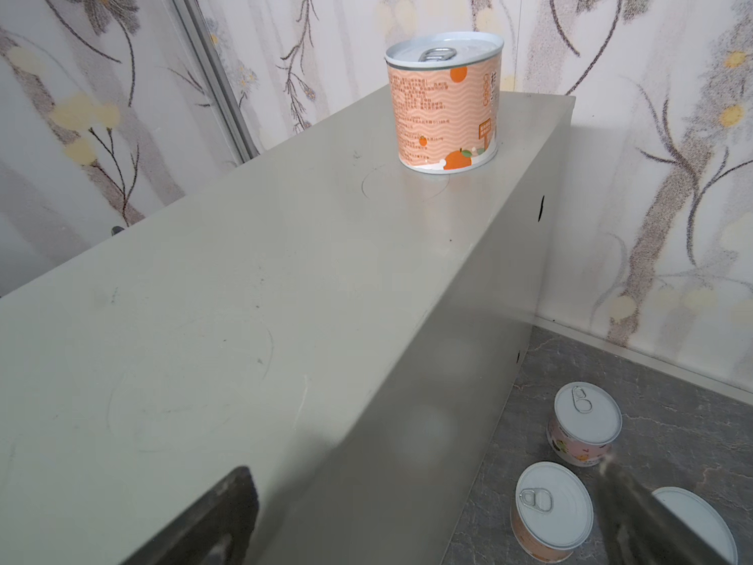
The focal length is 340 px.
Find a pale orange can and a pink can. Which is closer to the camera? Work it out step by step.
Pale orange can: at (443, 68), depth ~ 19.4 cm
Pink can: at (585, 420), depth ~ 40.7 cm
Depths: 19.4 < 40.7
Closer to the camera: pale orange can
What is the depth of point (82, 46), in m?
0.530
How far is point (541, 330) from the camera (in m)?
0.576
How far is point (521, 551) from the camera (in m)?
0.373
